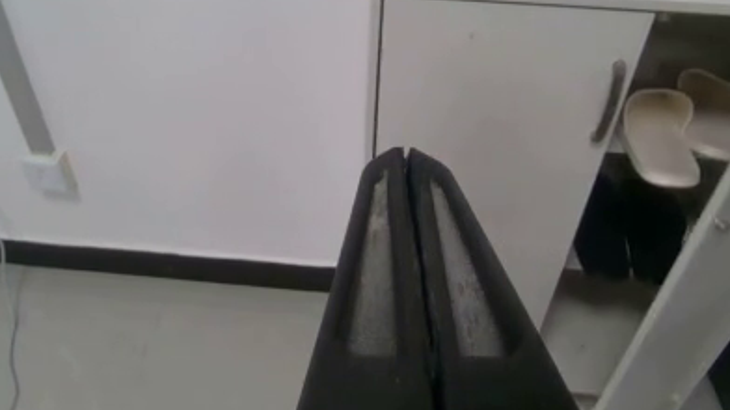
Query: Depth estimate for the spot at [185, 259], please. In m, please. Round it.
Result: 1.21 m
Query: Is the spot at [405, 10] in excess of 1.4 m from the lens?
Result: no
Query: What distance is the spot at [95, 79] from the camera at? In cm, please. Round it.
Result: 95 cm
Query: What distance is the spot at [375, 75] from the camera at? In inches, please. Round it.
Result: 23 in
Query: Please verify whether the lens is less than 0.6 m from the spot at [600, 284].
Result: no
